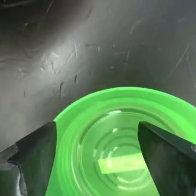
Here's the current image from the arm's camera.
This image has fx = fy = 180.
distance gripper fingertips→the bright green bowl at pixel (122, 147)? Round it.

5 cm

